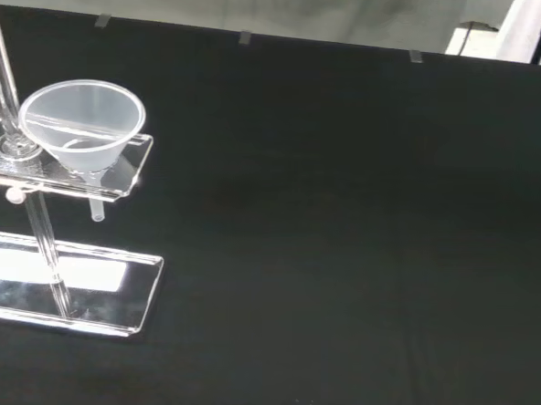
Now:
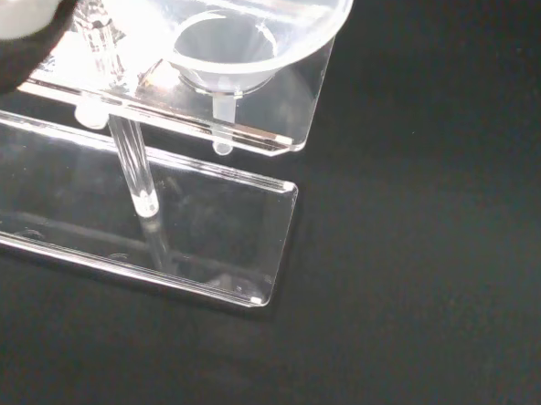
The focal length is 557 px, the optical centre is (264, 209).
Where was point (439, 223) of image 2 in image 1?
[259, 275]
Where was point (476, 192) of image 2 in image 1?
[284, 255]
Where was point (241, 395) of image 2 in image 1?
[119, 389]
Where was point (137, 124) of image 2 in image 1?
[46, 208]
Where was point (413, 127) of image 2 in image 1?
[244, 219]
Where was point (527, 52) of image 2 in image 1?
[320, 172]
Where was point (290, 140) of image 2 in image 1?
[124, 192]
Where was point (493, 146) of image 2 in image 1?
[296, 228]
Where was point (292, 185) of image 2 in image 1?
[160, 258]
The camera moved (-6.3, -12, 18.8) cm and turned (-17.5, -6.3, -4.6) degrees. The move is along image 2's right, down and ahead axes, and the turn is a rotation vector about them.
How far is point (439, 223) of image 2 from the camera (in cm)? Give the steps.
Same point in image 1: (259, 275)
Lens distortion: small
With the camera's turn undone = (259, 275) rotated by (17.5, 6.3, 4.6) degrees = (323, 105)
Parallax in y = 105 − 223 = -118 px
Pixels from centre = 105 − 209 = -104 px
Depth = (focal length × move down − pixels from centre × move ahead) / parallax = (557 × (-12) − (-104) × 18.8) / (-118) = (-6684 − (-1955.2)) / (-118) = -4728.8 / (-118) = 40.1 cm
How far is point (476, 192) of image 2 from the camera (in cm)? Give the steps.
Same point in image 1: (284, 255)
Lens distortion: small
With the camera's turn undone = (284, 255) rotated by (17.5, 6.3, 4.6) degrees = (350, 86)
Parallax in x = 350 − 476 = -126 px
Pixels from centre = 350 − 264 = 86 px
Depth = (focal length × move right − pixels from centre × move ahead) / parallax = (557 × (-6.3) − 86 × 18.8) / (-126) = (-3509.1 − 1616.8) / (-126) = -5125.9 / (-126) = 40.7 cm
